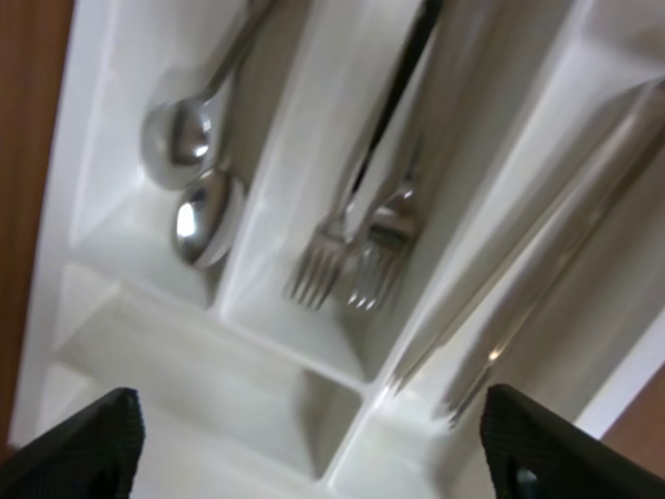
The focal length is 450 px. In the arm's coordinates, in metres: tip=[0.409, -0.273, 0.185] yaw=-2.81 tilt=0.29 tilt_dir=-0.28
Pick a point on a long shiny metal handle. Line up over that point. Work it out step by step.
Long shiny metal handle: pixel (617, 161)
Spot straight below the gripper: (390, 223)
Gap right in the picture ~ 0.114 m
Gap up in the picture ~ 0.040 m
Picture right, in the arm's axes = (cos(yaw), sin(yaw)) = (cos(-2.81), sin(-2.81)) = (-0.946, -0.326)
Picture up, in the arm's axes = (-sin(yaw), cos(yaw)) = (0.326, -0.946)
Move = gap right * picture right + gap up * picture up = 0.114 * (-0.946, -0.326) + 0.040 * (0.326, -0.946) = (-0.095, -0.075) m
Goal = tip + move = (0.409, -0.273) + (-0.095, -0.075) = (0.314, -0.348) m
Distance to move = sqrt((-0.095)**2 + (-0.075)**2) = 0.121 m
Lined up before the move (within 0.02 m)? 0.121 >= 0.02, so no
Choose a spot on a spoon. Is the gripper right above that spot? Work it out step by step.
Spoon: pixel (178, 126)
Spot straight below the gripper: (390, 223)
Gap right in the picture ~ -0.132 m
Gap up in the picture ~ 0.053 m
Picture right, in the arm's axes = (cos(yaw), sin(yaw)) = (cos(-2.81), sin(-2.81)) = (-0.946, -0.326)
Picture up, in the arm's axes = (-sin(yaw), cos(yaw)) = (0.326, -0.946)
Move = gap right * picture right + gap up * picture up = -0.132 * (-0.946, -0.326) + 0.053 * (0.326, -0.946) = (0.142, -0.007) m
Goal = tip + move = (0.409, -0.273) + (0.142, -0.007) = (0.551, -0.280) m
Distance to move = sqrt(0.142**2 + (-0.007)**2) = 0.142 m
Lined up (within 0.02 m)? 0.142 >= 0.02, so no
